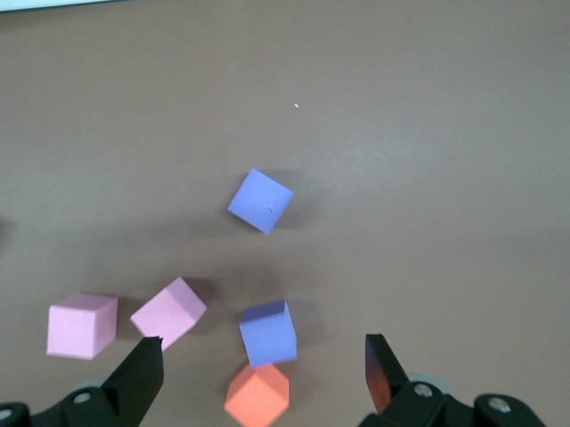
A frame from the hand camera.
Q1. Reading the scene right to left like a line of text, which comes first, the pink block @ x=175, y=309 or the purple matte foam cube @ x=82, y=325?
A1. the pink block

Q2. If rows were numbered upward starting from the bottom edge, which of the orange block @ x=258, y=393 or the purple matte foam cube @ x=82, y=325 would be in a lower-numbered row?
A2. the orange block

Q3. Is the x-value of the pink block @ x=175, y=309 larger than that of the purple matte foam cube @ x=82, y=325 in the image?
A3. yes

